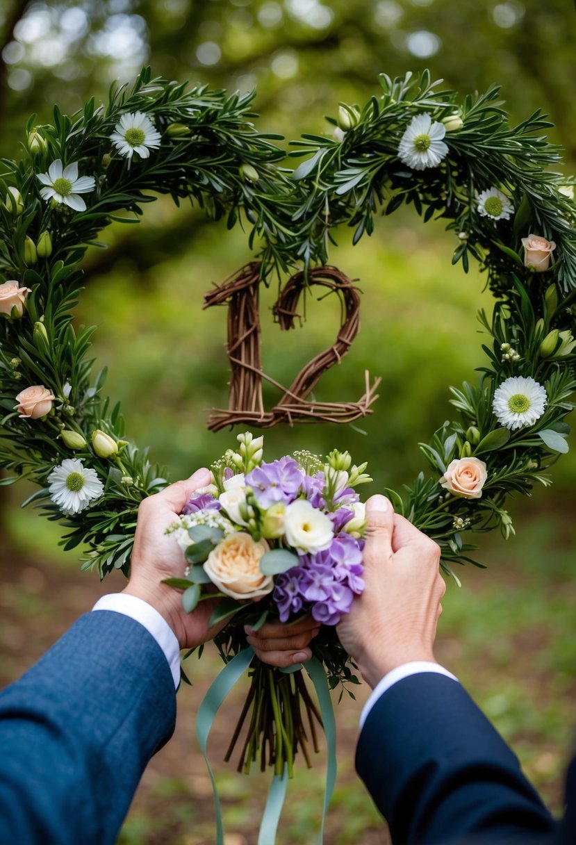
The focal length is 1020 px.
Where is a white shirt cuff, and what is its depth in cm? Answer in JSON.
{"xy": [148, 622], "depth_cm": 92.2}
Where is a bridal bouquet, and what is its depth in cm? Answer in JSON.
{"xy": [276, 577], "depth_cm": 95.4}
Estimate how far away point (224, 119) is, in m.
1.12
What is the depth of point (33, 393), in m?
1.08
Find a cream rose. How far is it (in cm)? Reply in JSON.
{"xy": [239, 567], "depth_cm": 91.0}
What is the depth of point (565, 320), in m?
1.13
